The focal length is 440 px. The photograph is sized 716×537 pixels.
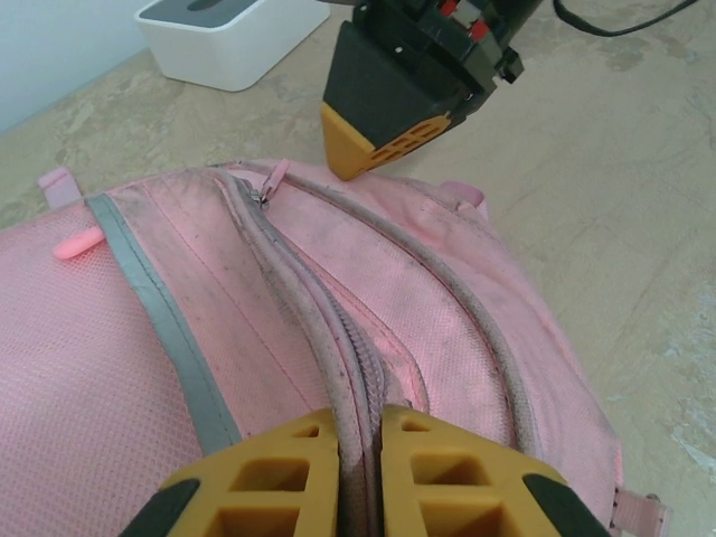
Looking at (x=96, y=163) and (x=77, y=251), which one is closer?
(x=77, y=251)

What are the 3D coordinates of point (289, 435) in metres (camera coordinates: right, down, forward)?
(-0.012, 0.030, 0.078)

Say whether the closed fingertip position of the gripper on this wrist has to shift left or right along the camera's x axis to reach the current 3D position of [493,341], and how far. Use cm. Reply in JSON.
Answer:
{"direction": "right", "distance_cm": 3.6}

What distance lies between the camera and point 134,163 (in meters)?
0.379

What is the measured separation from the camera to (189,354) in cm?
14.3

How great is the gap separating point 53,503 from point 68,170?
1.125 ft

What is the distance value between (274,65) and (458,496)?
0.463 m

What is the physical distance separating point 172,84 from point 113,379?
39.9cm

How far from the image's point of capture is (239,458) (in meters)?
0.071

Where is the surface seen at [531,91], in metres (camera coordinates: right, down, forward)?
(0.151, -0.150, 0.368)

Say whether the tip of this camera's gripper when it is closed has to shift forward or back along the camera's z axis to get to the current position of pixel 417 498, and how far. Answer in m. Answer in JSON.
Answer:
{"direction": "back", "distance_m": 0.034}

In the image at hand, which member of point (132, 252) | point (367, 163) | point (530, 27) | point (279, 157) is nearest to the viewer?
point (132, 252)

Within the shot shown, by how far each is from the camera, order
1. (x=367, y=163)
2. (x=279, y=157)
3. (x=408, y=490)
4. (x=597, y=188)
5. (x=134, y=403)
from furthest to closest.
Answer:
1. (x=279, y=157)
2. (x=597, y=188)
3. (x=367, y=163)
4. (x=134, y=403)
5. (x=408, y=490)

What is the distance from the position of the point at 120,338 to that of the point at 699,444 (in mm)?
248

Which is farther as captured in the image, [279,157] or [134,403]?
[279,157]

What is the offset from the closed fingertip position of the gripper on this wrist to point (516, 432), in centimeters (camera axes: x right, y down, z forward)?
(3.7, 0.5, 1.1)

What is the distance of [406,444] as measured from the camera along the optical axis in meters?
0.073

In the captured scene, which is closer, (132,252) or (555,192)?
(132,252)

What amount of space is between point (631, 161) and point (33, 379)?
36.0 centimetres

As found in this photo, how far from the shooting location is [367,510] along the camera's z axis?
0.231 ft

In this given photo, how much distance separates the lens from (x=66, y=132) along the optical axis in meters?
0.425

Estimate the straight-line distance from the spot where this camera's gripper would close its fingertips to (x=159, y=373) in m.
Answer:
0.084

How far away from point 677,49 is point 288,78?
0.350 meters

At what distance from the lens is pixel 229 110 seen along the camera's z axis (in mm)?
410

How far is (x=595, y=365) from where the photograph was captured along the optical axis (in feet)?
0.731

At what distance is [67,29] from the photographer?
50.4cm

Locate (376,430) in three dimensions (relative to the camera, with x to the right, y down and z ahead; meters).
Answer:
(0.004, 0.029, 0.079)
